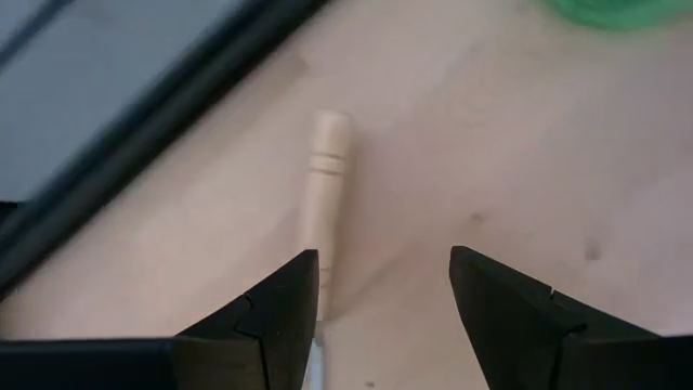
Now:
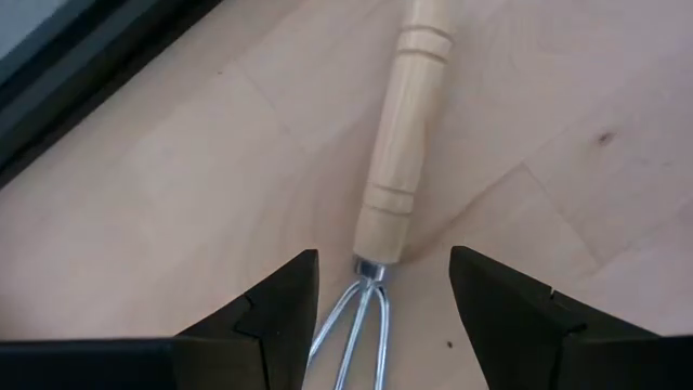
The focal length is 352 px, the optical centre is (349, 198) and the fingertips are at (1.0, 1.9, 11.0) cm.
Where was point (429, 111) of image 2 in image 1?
[333, 210]
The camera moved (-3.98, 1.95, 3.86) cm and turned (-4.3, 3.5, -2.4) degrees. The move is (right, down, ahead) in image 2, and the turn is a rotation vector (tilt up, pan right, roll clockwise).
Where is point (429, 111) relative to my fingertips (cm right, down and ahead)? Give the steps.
In image 1: (333, 210)
Lens distortion: small
With the camera's turn undone = (333, 210) rotated by (4.3, -3.5, 2.4) degrees = (311, 182)
Shift in x = 311 − 429 = -118 px
Pixels from centre = 311 − 349 = -38 px
Depth = (focal length × move right − pixels from centre × move ahead) ÷ shift = (352 × (-3.98) − (-38) × 3.86) ÷ (-118) = (-1400.96 − (-146.68)) ÷ (-118) = -1254.28 ÷ (-118) = 10.6 cm
Right of the camera = (x − centre x) × depth ÷ focal length = (429 − 349) × 10.6 ÷ 352 = 2.4 cm
Down from the camera = (y − centre y) × depth ÷ focal length = (111 − 198) × 10.6 ÷ 352 = -2.6 cm
From the fingertips = (right, down, depth) − fingertips = (2.4, -2.6, 10.6) − (1.0, 1.9, 11.0) = (1.4, -4.5, -0.4) cm
Between the fingers? no
